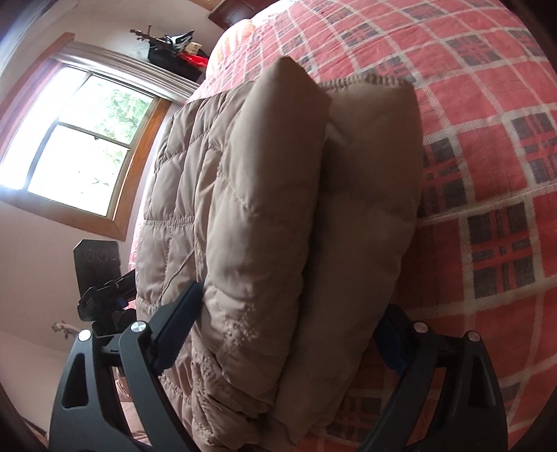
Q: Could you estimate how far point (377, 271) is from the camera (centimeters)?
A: Point (377, 271) sits about 7.0 centimeters away.
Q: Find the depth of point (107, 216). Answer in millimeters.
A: That's 1309 millimeters.
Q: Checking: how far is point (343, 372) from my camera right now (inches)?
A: I'd estimate 2.9 inches.
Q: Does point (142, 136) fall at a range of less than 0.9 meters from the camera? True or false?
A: False
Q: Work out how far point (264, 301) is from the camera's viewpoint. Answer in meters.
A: That's 0.070 meters.
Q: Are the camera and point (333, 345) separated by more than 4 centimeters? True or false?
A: True
